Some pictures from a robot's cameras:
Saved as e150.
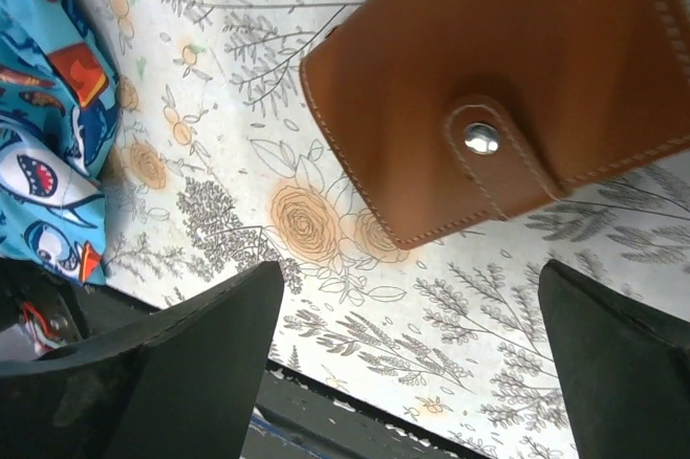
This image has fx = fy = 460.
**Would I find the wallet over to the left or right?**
right

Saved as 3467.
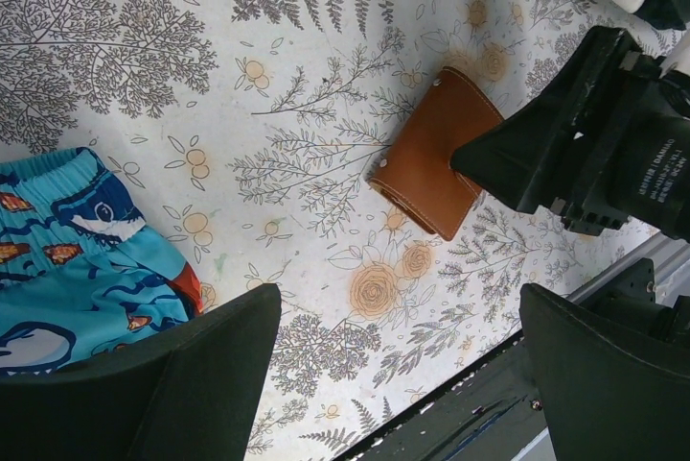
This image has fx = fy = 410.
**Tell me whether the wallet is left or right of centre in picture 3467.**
right

